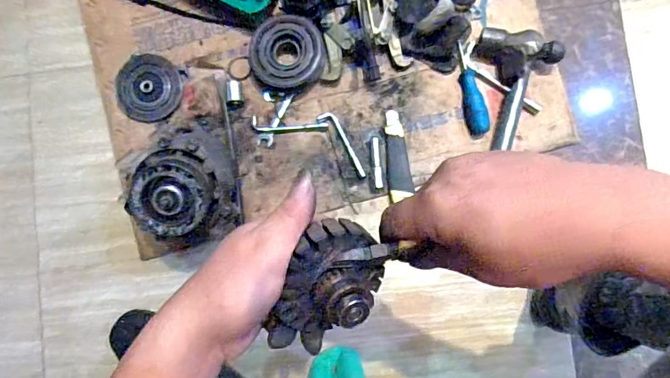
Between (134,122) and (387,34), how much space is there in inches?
16.54

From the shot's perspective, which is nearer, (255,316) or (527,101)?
(255,316)

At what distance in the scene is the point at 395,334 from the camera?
694 millimetres

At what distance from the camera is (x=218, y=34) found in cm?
74.6

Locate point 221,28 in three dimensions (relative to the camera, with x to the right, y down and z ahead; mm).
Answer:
(-185, -261, 743)

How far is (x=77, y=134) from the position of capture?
73.1 centimetres

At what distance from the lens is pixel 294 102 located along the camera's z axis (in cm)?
72.0

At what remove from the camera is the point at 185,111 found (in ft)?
2.38

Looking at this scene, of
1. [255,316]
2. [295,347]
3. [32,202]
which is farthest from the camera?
[32,202]

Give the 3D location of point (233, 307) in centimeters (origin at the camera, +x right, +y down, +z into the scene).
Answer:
(-5.5, 6.5, 24.4)

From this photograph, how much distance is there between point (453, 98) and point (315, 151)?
0.23 meters

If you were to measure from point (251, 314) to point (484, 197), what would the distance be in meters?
0.14

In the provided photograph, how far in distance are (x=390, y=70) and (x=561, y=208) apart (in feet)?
1.78

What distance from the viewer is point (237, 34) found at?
29.06 inches

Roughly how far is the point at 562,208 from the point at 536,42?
0.53m

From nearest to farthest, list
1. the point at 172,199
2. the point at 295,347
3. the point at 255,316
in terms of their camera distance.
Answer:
the point at 255,316 < the point at 172,199 < the point at 295,347

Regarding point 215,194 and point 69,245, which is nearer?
point 215,194

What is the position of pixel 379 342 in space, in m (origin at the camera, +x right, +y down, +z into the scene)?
(0.071, 0.240, 0.700)

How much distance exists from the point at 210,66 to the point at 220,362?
57.5 centimetres

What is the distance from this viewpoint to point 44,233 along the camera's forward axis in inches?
28.52

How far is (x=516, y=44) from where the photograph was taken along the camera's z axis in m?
0.68

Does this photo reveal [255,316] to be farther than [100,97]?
No

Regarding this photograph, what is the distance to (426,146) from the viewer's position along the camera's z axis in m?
0.71
